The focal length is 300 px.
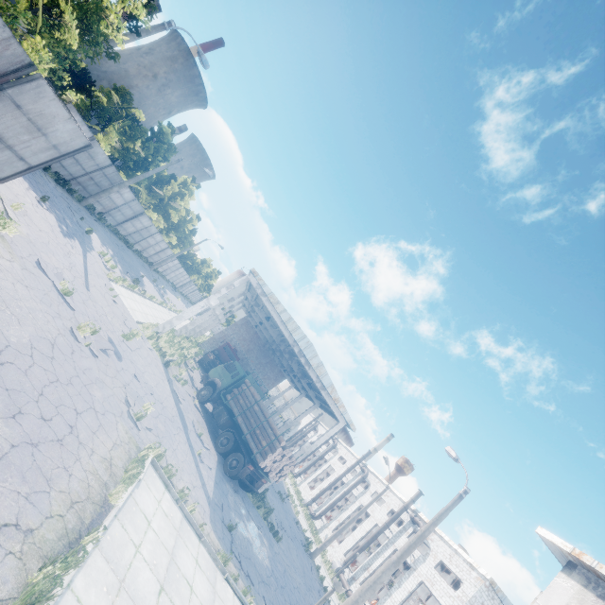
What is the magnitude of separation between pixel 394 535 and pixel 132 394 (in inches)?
1395

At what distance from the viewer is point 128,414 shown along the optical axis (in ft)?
33.6

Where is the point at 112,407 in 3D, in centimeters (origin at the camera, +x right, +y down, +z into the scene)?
(-598, 331, 950)

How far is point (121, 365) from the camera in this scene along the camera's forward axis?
1224 centimetres

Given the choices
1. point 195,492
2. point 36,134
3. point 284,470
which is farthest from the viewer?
point 284,470

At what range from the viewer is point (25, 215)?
12195 mm

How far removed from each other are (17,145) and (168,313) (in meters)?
26.4

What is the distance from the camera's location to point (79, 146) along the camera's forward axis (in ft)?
32.3

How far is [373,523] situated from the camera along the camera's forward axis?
120 feet

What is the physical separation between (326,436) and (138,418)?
50.0 feet

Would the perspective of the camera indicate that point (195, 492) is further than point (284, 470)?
No

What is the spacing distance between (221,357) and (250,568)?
1058 inches

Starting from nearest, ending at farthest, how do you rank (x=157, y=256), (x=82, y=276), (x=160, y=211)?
(x=82, y=276)
(x=160, y=211)
(x=157, y=256)

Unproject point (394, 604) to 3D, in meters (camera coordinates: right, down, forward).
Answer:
(8.27, 27.10, 27.14)

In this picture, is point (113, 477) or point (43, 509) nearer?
point (43, 509)

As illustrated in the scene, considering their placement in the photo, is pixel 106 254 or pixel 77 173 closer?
pixel 106 254

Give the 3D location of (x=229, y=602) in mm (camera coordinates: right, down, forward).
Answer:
(-2204, 9030, 9102)

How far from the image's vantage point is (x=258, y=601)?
1104 cm

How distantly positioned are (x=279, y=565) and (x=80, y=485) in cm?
1441

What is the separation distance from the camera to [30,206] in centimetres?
1336

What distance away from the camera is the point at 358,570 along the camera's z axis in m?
32.2

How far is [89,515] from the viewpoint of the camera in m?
6.09

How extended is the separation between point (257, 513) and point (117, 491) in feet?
46.2
